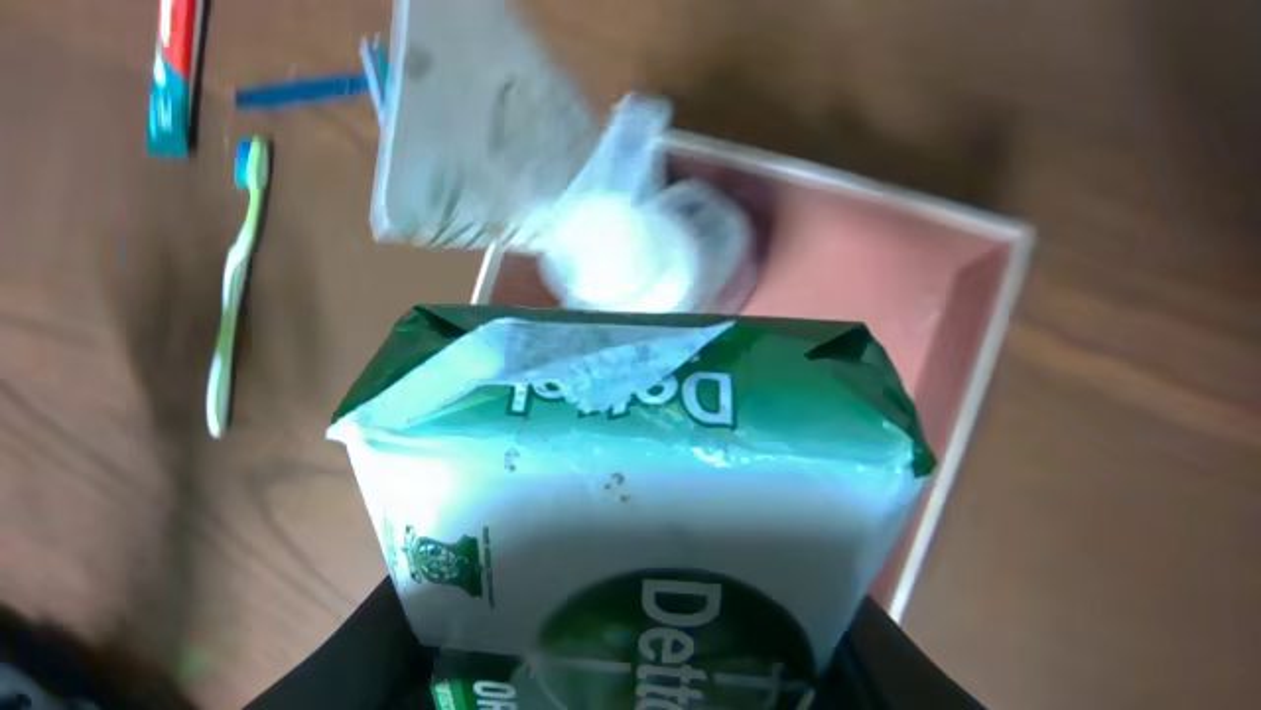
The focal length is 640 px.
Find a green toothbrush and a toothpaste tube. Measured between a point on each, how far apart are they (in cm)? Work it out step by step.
Green toothbrush: at (251, 150), depth ~ 39.3 cm
Toothpaste tube: at (168, 121), depth ~ 40.4 cm
Offset in the image plane ~ 6.4 cm
Depth offset = 40.4 - 39.3 = 1.1 cm
Distance = sqrt(offset in the image plane**2 + depth offset**2) = sqrt(6.4**2 + 1.1**2) = 6.5 cm
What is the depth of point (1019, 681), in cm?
29.3
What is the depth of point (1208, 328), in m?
0.278
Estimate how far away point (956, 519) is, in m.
0.301
